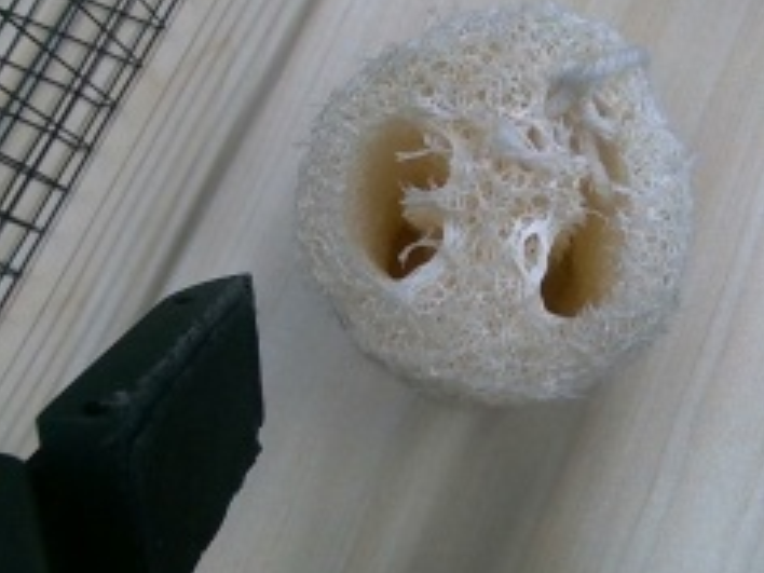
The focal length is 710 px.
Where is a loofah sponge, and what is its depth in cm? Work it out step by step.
Position in the image: (496, 173)
Edge pixels: (425, 34), (575, 396)
Size in pixels = √((575 − 425)² + (396 − 34)²) = 392 px
True size ≈ 6.0 cm
Depth = focal length × true size ÷ size in pixels = 710 × 6.0 ÷ 392 = 10.9 cm
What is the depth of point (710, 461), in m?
0.172
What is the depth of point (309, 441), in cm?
17.7
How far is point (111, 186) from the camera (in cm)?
19.1
